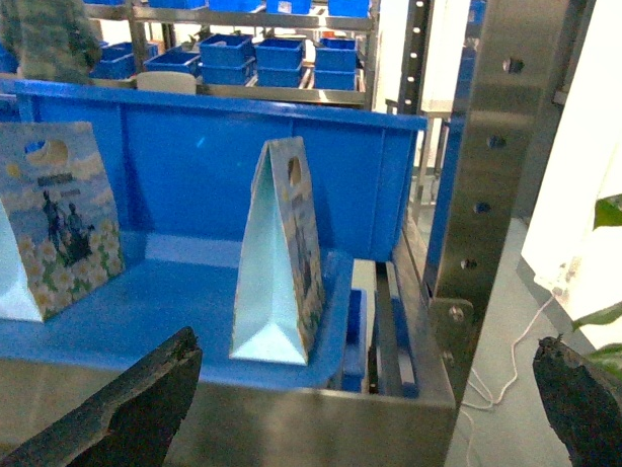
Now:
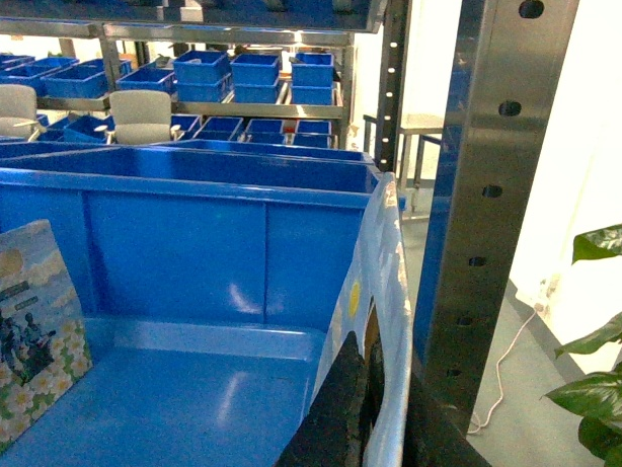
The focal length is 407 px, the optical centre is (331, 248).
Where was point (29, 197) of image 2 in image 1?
[72, 110]
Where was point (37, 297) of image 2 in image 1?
[80, 190]
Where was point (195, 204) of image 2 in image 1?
[225, 119]
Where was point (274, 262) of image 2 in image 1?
hidden
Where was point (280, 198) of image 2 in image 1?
[307, 114]
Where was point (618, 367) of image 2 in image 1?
out of view
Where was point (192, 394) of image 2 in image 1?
[218, 296]
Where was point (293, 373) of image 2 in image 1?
hidden
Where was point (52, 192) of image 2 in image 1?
[93, 106]
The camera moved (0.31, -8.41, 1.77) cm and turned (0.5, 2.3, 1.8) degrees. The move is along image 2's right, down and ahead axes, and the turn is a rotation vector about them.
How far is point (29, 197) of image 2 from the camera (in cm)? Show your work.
In image 1: (72, 110)
Lens distortion: small
Corrected for the turn = (72, 110) rotated by (-0.5, -2.3, -1.8) degrees = (45, 119)
Parallax in y = 119 - 197 = -78 px
Pixels from centre = 119 - 248 = -129 px
Depth = (focal length * move down - pixels from centre * move ahead) / parallax = (407 * (-8.41) - (-129) * 1.77) / (-78) = (-3422.87 - (-228.33)) / (-78) = -3194.54 / (-78) = 41.0 cm
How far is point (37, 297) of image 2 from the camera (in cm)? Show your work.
In image 1: (80, 190)
Lens distortion: small
Corrected for the turn = (80, 190) rotated by (-0.5, -2.3, -1.8) degrees = (55, 201)
Parallax in y = 201 - 297 = -96 px
Pixels from centre = 201 - 248 = -47 px
Depth = (focal length * move down - pixels from centre * move ahead) / parallax = (407 * (-8.41) - (-47) * 1.77) / (-96) = (-3422.87 - (-83.19)) / (-96) = -3339.68 / (-96) = 34.8 cm
